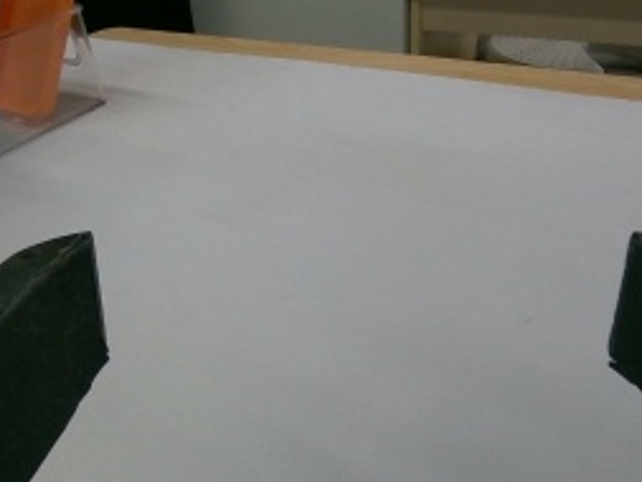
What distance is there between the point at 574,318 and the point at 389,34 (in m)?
1.43

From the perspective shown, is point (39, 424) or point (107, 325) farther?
point (107, 325)

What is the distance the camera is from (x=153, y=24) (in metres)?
1.42

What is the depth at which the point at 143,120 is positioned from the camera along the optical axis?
1.291ft

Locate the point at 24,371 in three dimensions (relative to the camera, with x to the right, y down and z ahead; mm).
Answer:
(-38, 17, 70)

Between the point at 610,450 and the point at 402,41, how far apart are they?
1471 millimetres

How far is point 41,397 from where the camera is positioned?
0.07m

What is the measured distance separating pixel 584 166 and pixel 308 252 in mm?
159

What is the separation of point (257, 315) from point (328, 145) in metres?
0.15

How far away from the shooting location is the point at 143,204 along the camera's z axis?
0.986 feet

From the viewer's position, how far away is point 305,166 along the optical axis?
321mm

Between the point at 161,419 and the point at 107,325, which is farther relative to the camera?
the point at 107,325

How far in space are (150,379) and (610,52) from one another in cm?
213.0

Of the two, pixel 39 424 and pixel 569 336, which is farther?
pixel 569 336

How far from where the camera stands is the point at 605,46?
6.280 feet

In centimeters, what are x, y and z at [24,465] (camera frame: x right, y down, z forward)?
(-3.8, 2.9, 7.1)

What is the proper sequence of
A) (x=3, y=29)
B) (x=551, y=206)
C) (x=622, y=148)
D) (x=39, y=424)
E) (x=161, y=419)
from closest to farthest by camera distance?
(x=39, y=424) < (x=161, y=419) < (x=551, y=206) < (x=622, y=148) < (x=3, y=29)

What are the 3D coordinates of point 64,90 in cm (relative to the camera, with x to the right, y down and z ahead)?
(-19.3, -11.3, 40.2)

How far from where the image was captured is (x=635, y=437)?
0.17 metres

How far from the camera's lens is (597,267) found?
0.770ft

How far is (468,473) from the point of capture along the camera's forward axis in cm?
16.8

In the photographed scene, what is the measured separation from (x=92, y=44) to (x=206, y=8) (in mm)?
1318

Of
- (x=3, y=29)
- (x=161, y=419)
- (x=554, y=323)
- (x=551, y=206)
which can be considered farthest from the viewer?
(x=3, y=29)
